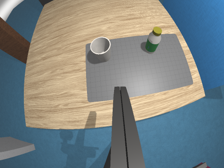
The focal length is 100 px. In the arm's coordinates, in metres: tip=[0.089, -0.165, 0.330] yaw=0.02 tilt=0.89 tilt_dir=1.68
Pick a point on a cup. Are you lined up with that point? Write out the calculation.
Cup: at (101, 48)
Where the gripper would land if lowered vertically: (122, 98)
Gap right in the image ≈ -0.075 m
Gap up in the image ≈ 0.192 m
Image right, in the arm's axes = (cos(yaw), sin(yaw)) = (cos(0.02), sin(0.02)) = (1.000, 0.020)
Image up, in the arm's axes = (-sin(yaw), cos(yaw)) = (-0.020, 1.000)
Move = gap right × image right + gap up × image up = -0.075 × (1.000, 0.020) + 0.192 × (-0.020, 1.000) = (-0.079, 0.191) m
Target = tip + move = (0.089, -0.165) + (-0.079, 0.191) = (0.010, 0.026) m
Distance to move = √((-0.079)² + 0.191²) = 0.207 m
Lined up (within 0.02 m)? 0.207 ≥ 0.02, so no
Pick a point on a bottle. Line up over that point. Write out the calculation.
Bottle: at (153, 40)
Where the gripper would land if lowered vertically: (122, 98)
Gap right in the image ≈ 0.114 m
Gap up in the image ≈ 0.178 m
Image right, in the arm's axes = (cos(yaw), sin(yaw)) = (cos(0.02), sin(0.02)) = (1.000, 0.020)
Image up, in the arm's axes = (-sin(yaw), cos(yaw)) = (-0.020, 1.000)
Move = gap right × image right + gap up × image up = 0.114 × (1.000, 0.020) + 0.178 × (-0.020, 1.000) = (0.110, 0.180) m
Target = tip + move = (0.089, -0.165) + (0.110, 0.180) = (0.199, 0.015) m
Distance to move = √(0.110² + 0.180²) = 0.211 m
Lined up before the move (within 0.02 m)? 0.211 ≥ 0.02, so no
